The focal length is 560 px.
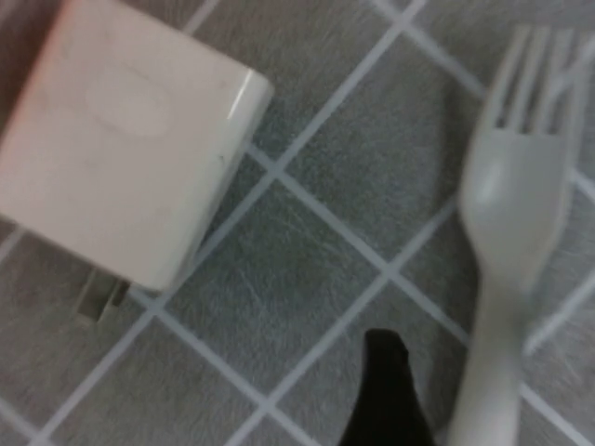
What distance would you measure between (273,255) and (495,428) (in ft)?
0.26

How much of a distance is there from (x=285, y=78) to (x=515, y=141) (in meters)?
0.06

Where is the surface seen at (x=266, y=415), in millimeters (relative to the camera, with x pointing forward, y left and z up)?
(163, 8, -54)

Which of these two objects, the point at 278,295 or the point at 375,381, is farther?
the point at 278,295

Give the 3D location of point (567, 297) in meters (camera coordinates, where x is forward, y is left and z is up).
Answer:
(0.155, -0.075, -0.018)

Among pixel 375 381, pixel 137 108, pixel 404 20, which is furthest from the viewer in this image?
pixel 404 20

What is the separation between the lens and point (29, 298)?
0.17m

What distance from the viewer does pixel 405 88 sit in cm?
15.4

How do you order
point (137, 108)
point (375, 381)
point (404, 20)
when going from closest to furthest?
point (375, 381), point (137, 108), point (404, 20)

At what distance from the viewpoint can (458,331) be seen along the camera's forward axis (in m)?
0.16

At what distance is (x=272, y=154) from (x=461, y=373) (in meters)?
0.08

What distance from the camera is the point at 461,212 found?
0.507 ft

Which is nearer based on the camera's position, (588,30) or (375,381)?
(375,381)

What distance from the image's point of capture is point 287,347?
0.16 metres

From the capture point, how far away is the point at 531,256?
155 mm

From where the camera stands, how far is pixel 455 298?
6.26 inches

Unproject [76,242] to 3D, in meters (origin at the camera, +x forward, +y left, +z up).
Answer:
(0.131, 0.050, -0.003)

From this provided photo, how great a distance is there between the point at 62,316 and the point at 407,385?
115mm

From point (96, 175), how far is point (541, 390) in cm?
13.1

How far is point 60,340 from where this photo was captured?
0.542 ft

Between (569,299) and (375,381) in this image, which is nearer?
(375,381)

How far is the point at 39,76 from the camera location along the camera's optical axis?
5.14 inches

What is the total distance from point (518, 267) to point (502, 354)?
24 mm
